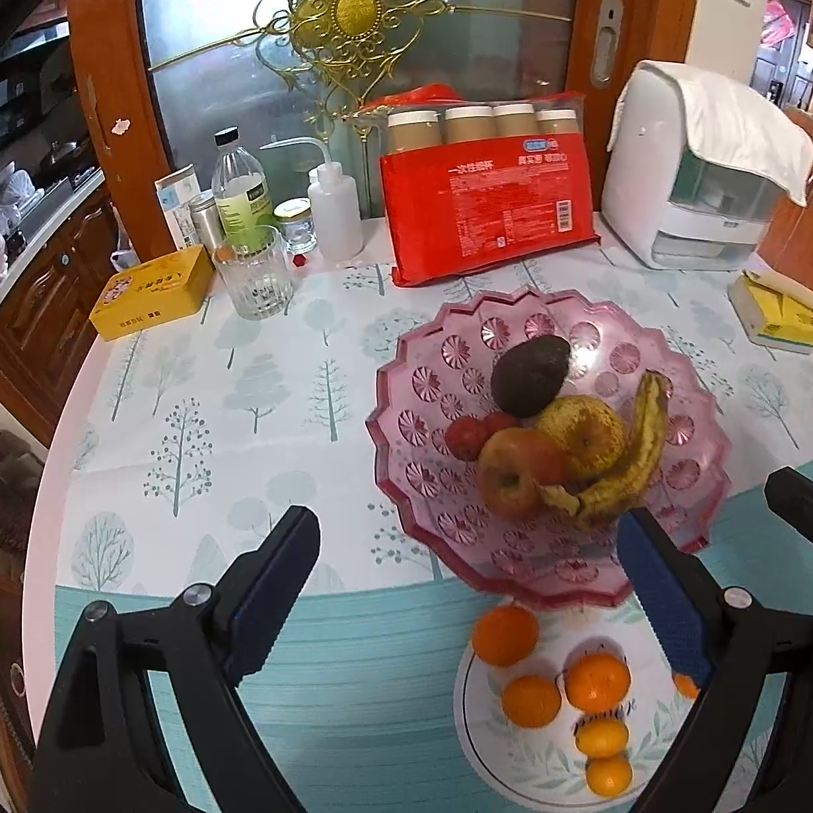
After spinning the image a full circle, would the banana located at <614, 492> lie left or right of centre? Right.
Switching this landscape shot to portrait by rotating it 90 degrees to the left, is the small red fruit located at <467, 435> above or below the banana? Below.
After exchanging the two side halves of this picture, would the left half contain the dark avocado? Yes.
